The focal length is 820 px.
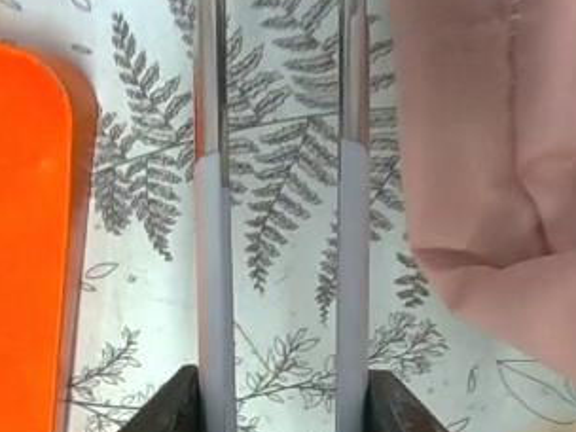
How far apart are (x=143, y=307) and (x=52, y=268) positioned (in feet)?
0.086

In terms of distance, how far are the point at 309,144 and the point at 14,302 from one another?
9.0 cm

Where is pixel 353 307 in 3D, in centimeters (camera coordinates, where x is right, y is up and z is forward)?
(1.4, -2.0, 17.5)

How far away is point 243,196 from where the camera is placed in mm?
210

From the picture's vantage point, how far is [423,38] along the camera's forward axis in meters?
0.198

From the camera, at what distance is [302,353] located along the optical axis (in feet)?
0.701

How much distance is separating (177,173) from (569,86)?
3.84 inches

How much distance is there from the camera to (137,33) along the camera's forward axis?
0.208m

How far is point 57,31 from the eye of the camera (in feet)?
0.689

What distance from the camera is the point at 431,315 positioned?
20.8cm

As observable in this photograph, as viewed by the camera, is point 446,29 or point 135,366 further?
point 135,366

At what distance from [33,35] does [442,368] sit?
5.29 inches

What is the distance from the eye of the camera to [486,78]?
197 millimetres

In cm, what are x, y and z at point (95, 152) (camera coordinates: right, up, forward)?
(-4.9, 1.6, 21.3)

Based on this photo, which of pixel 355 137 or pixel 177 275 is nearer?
pixel 355 137

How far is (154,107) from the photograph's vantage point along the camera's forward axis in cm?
21.0

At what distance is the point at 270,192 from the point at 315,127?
20 mm

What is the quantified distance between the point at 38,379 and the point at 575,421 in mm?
144

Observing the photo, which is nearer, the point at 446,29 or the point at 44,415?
the point at 446,29

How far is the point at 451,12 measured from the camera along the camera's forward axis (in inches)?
7.73

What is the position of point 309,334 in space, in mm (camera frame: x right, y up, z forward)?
(6, -31, 213)
